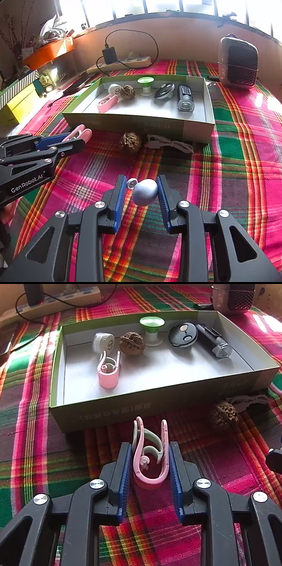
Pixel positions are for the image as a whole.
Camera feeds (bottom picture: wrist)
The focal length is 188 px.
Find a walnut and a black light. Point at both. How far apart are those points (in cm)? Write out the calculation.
Walnut: at (132, 344), depth ≈ 20.9 cm
Black light: at (214, 342), depth ≈ 22.8 cm
Difference in the image plane ≈ 10.5 cm
Depth difference = 22.8 − 20.9 = 1.9 cm
Straight-line distance = √(difference in the image plane² + depth difference²) = √(10.5² + 1.9²) = 10.7 cm
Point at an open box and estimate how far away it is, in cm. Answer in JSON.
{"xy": [164, 394], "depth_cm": 15.0}
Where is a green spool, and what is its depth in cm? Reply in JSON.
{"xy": [152, 330], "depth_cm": 23.1}
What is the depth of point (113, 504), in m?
0.071
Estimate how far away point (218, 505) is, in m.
0.063
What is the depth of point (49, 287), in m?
0.386
